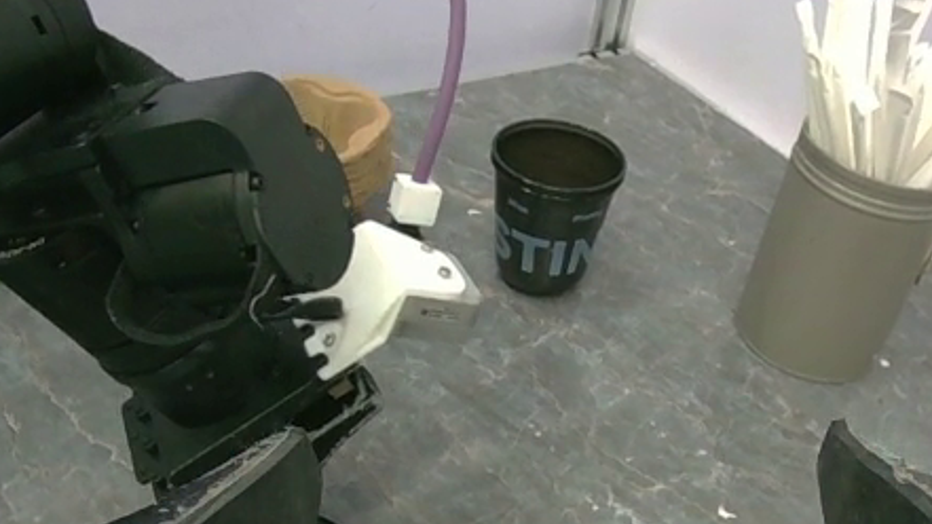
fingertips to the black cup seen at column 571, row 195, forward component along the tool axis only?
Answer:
35.0 cm
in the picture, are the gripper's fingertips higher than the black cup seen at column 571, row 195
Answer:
no
